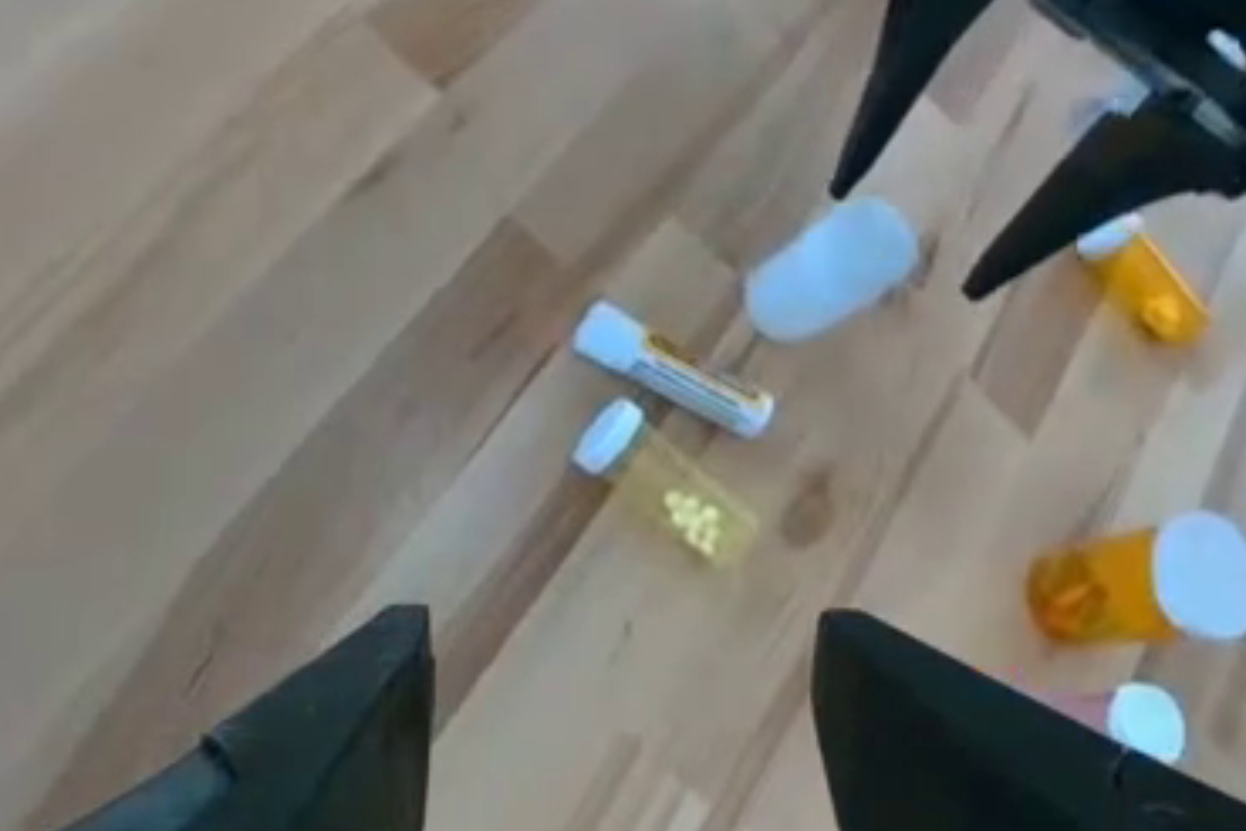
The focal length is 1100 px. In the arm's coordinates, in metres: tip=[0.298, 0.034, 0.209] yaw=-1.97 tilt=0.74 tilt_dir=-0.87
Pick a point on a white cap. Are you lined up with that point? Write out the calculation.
White cap: pixel (1207, 579)
Where the gripper would land if lowered straight down: (281, 753)
Gap right in the image ≈ 0.303 m
Gap up in the image ≈ 0.058 m
Image right, in the arm's axes = (cos(yaw), sin(yaw)) = (cos(-1.97), sin(-1.97)) = (-0.389, -0.921)
Image up, in the arm's axes = (-sin(yaw), cos(yaw)) = (0.921, -0.389)
Move = gap right · image right + gap up · image up = 0.303 · (-0.389, -0.921) + 0.058 · (0.921, -0.389) = (-0.064, -0.302) m
Goal = tip + move = (0.298, 0.034) + (-0.064, -0.302) = (0.234, -0.268) m
Length of the move = √((-0.064)² + (-0.302)²) = 0.309 m
Lined up (within 0.02 m)? 0.309 ≥ 0.02, so no
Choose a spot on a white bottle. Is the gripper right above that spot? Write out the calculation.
White bottle: pixel (849, 261)
Where the gripper would land if lowered straight down: (281, 753)
Gap right in the image ≈ 0.168 m
Gap up in the image ≈ 0.159 m
Image right, in the arm's axes = (cos(yaw), sin(yaw)) = (cos(-1.97), sin(-1.97)) = (-0.389, -0.921)
Image up, in the arm's axes = (-sin(yaw), cos(yaw)) = (0.921, -0.389)
Move = gap right · image right + gap up · image up = 0.168 · (-0.389, -0.921) + 0.159 · (0.921, -0.389) = (0.081, -0.217) m
Goal = tip + move = (0.298, 0.034) + (0.081, -0.217) = (0.379, -0.183) m
Length of the move = √(0.081² + (-0.217)²) = 0.232 m
Lined up (within 0.02 m)? 0.232 ≥ 0.02, so no
